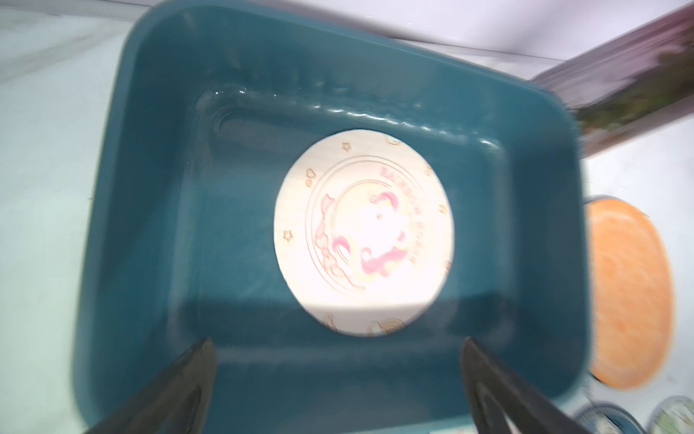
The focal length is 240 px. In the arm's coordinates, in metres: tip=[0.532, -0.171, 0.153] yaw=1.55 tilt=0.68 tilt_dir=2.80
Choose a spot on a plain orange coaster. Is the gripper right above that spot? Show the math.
Plain orange coaster: pixel (630, 268)
Where the gripper would land: (308, 302)
Gap right in the image ≈ 0.428 m
Gap up in the image ≈ 0.022 m
Image right, in the arm's axes = (cos(yaw), sin(yaw)) = (cos(1.55), sin(1.55)) = (0.021, 1.000)
Image up, in the arm's axes = (-sin(yaw), cos(yaw)) = (-1.000, 0.021)
Move = gap right × image right + gap up × image up = 0.428 × (0.021, 1.000) + 0.022 × (-1.000, 0.021) = (-0.013, 0.428) m
New position = tip + move = (0.532, -0.171) + (-0.013, 0.428) = (0.519, 0.257) m
Distance to move = √((-0.013)² + 0.428²) = 0.428 m
Lined up (within 0.02 m)? 0.428 ≥ 0.02, so no
